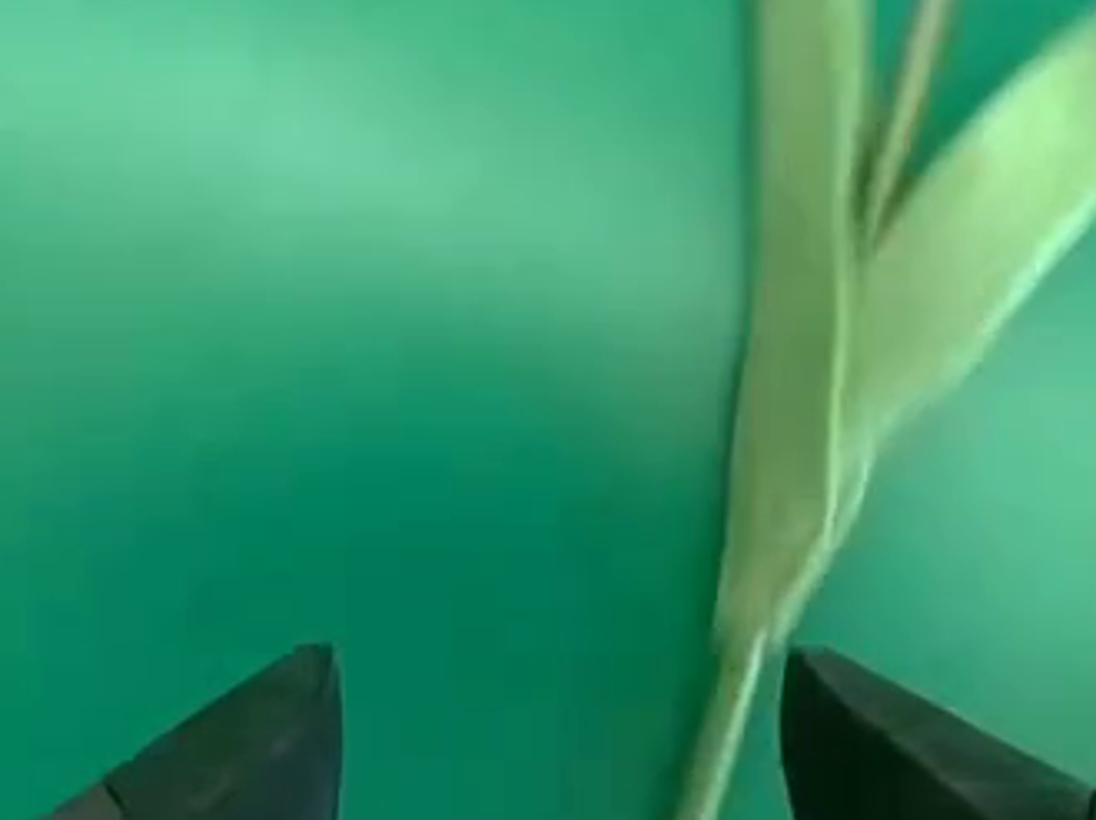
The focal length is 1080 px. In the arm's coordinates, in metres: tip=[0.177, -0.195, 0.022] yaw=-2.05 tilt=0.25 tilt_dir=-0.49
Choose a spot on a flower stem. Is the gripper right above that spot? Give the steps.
Flower stem: pixel (702, 788)
Spot straight below the gripper: (552, 641)
Error right in the image ≈ 0.019 m
Error up in the image ≈ -0.019 m
Image right, in the arm's axes = (cos(yaw), sin(yaw)) = (cos(-2.05), sin(-2.05)) = (-0.461, -0.887)
Image up, in the arm's axes = (-sin(yaw), cos(yaw)) = (0.887, -0.461)
Move = error right × image right + error up × image up = 0.019 × (-0.461, -0.887) + (-0.019) × (0.887, -0.461) = (-0.026, -0.008) m
Goal = tip + move = (0.177, -0.195) + (-0.026, -0.008) = (0.151, -0.203) m
Distance to move = √((-0.026)² + (-0.008)²) = 0.027 m
Lined up (within 0.02 m)? 0.027 ≥ 0.02, so no
